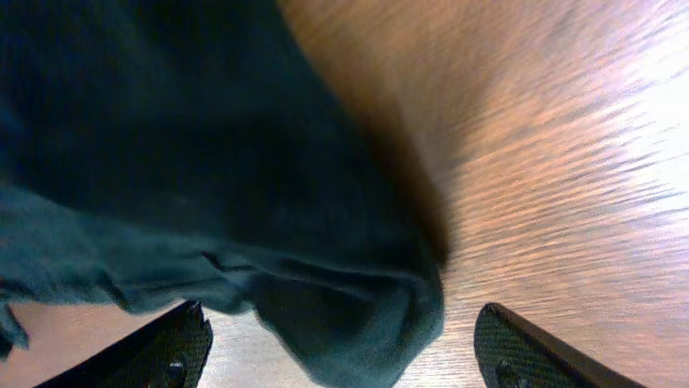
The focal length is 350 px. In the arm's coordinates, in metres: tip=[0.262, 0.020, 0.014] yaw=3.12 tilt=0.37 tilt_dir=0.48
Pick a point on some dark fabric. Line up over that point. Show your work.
Dark fabric: at (195, 188)
Spot straight below the gripper: (361, 269)
Gap right in the picture ≈ -0.058 m
Gap up in the picture ≈ 0.018 m
Picture right, in the arm's axes = (cos(yaw), sin(yaw)) = (cos(3.12), sin(3.12)) = (-1.000, 0.022)
Picture up, in the arm's axes = (-sin(yaw), cos(yaw)) = (-0.022, -1.000)
Move = gap right × picture right + gap up × picture up = -0.058 × (-1.000, 0.022) + 0.018 × (-0.022, -1.000) = (0.058, -0.019) m
Goal = tip + move = (0.262, 0.020) + (0.058, -0.019) = (0.320, 0.001) m
Length of the move = √(0.058² + (-0.019)²) = 0.061 m
Lined up before moving (within 0.02 m)? 0.061 ≥ 0.02, so no
